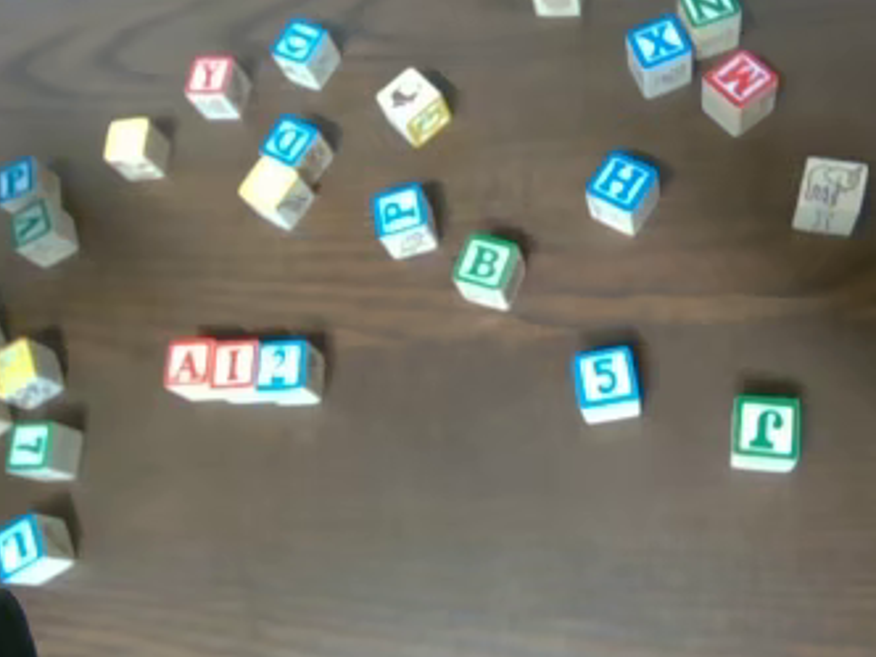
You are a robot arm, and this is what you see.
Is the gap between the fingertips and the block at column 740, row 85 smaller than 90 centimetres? yep
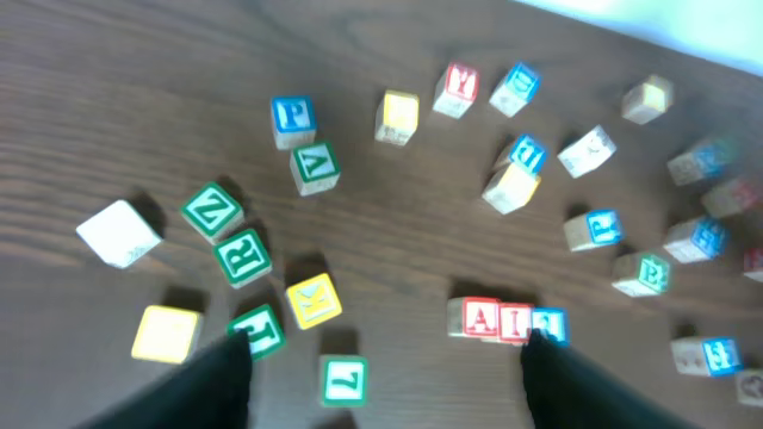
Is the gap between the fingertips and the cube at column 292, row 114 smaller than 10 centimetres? nope
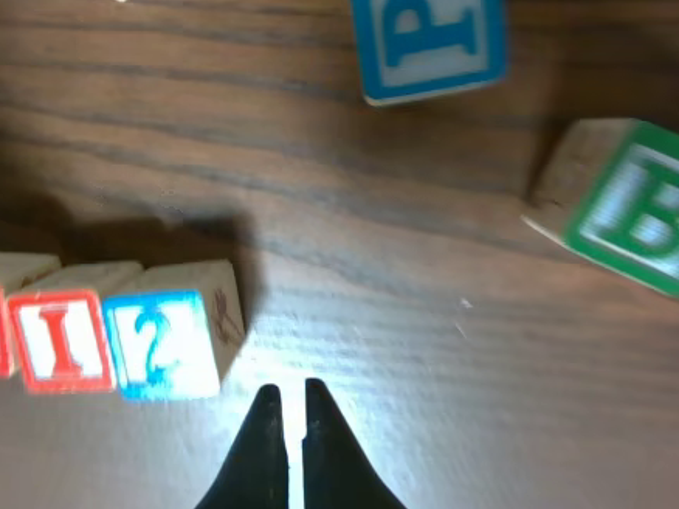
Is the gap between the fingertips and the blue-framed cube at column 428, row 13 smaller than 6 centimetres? nope
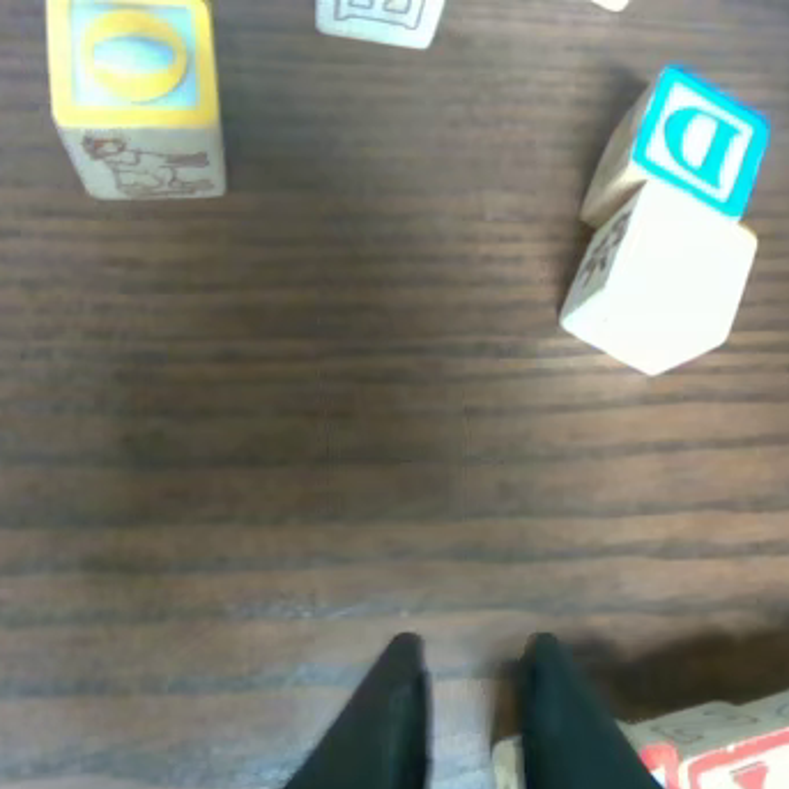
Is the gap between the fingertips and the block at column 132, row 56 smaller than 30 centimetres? yep
